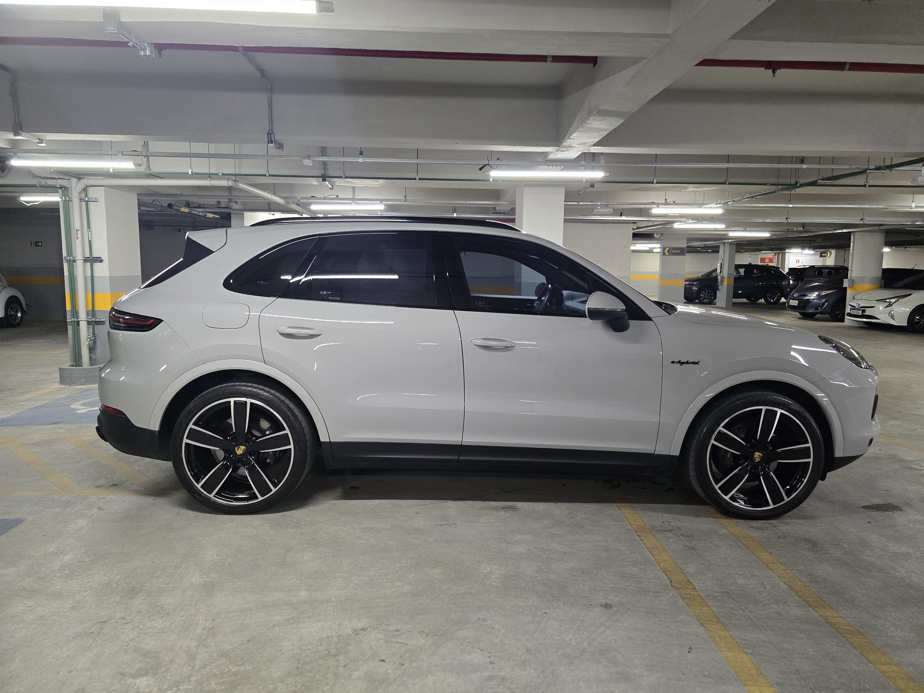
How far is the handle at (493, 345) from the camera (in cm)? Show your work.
Opposite edges: (471, 343), (515, 344)
Real span ≈ 24.2 cm
Span in the image = sqrt((515 - 471)^2 + (344 - 343)^2) = 44 px
Focal length ≈ 610 px
Distance = focal length * real span / span in the image = 610 * 24.2 / 44 = 335.5 cm
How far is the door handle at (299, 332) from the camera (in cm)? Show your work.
Opposite edges: (276, 331), (321, 333)
Real span ≈ 24.5 cm
Span in the image = sqrt((321 - 276)^2 + (333 - 331)^2) = 45 px
Distance = focal length * real span / span in the image = 610 * 24.5 / 45 = 332.1 cm
